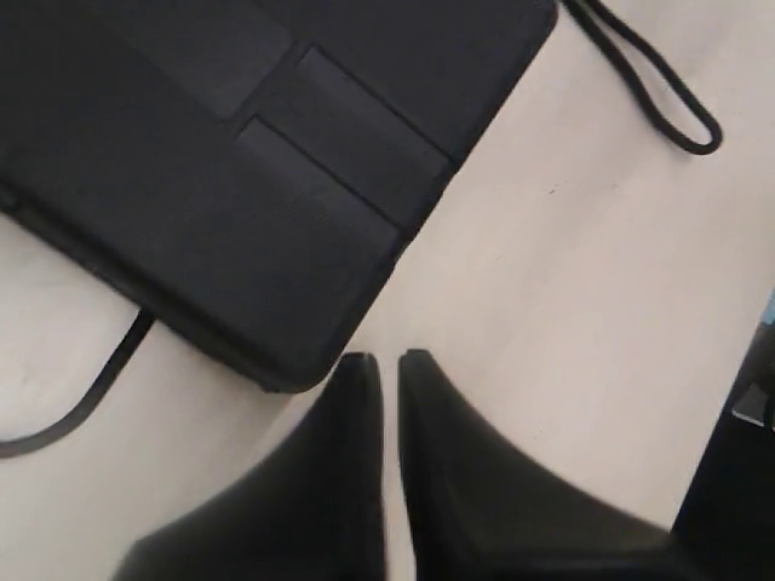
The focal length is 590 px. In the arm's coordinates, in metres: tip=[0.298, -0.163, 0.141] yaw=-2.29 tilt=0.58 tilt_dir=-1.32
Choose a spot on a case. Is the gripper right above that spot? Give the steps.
Case: at (242, 156)
Where the gripper would land: (293, 382)
Error right in the picture ≈ -0.020 m
Error up in the picture ≈ 0.079 m
Picture right, in the arm's axes = (cos(yaw), sin(yaw)) = (cos(-2.29), sin(-2.29)) = (-0.659, -0.752)
Picture up, in the arm's axes = (-sin(yaw), cos(yaw)) = (0.752, -0.659)
Move = error right × picture right + error up × picture up = -0.020 × (-0.659, -0.752) + 0.079 × (0.752, -0.659) = (0.073, -0.037) m
Goal = tip + move = (0.298, -0.163) + (0.073, -0.037) = (0.371, -0.200) m
Length of the move = √(0.073² + (-0.037)²) = 0.082 m
Lined up (within 0.02 m)? 0.082 ≥ 0.02, so no
